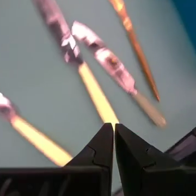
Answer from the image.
* **the cream handle at column 97, row 97 width, estimated:** 0.019 m
